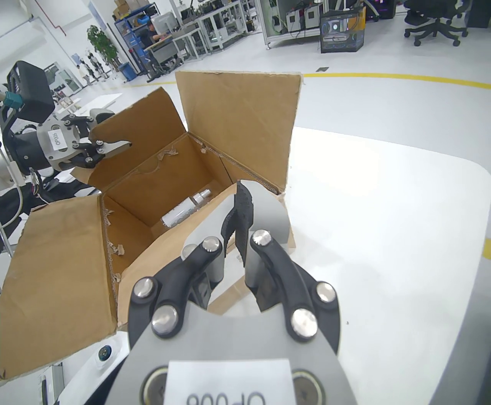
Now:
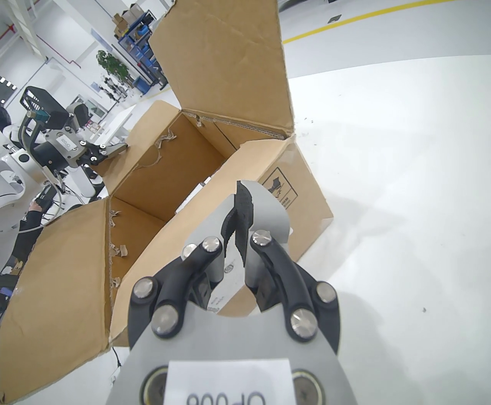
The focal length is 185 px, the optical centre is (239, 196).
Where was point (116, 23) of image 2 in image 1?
[117, 5]
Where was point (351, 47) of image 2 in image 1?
[331, 99]
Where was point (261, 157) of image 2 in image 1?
hidden
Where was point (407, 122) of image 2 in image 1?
[357, 188]
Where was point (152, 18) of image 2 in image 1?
[156, 11]
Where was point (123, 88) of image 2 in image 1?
[107, 68]
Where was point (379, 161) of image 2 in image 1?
[334, 212]
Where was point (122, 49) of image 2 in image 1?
[116, 31]
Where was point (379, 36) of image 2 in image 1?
[355, 96]
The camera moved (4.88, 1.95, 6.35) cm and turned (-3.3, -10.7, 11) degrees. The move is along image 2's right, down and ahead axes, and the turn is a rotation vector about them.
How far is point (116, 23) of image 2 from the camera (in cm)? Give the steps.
Match in image 1: (117, 5)
Lens distortion: too large to triangulate
Depth ≈ 425.3 cm
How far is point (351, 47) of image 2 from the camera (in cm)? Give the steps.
Match in image 1: (331, 99)
Lens distortion: too large to triangulate
Depth ≈ 134.2 cm
